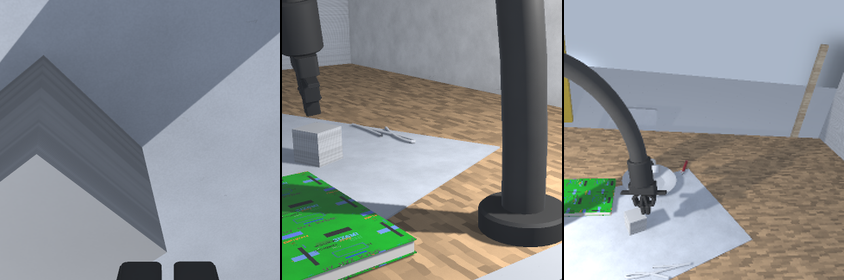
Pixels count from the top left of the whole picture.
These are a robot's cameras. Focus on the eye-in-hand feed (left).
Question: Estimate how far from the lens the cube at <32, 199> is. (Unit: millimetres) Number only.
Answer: 102

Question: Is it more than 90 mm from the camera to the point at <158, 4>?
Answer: yes

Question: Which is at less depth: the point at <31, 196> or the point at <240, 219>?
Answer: point at <31, 196>

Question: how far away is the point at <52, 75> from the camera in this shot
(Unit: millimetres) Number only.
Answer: 129

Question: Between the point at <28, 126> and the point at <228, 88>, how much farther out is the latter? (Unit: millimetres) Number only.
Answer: 42

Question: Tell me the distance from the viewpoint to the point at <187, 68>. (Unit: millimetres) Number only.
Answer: 142

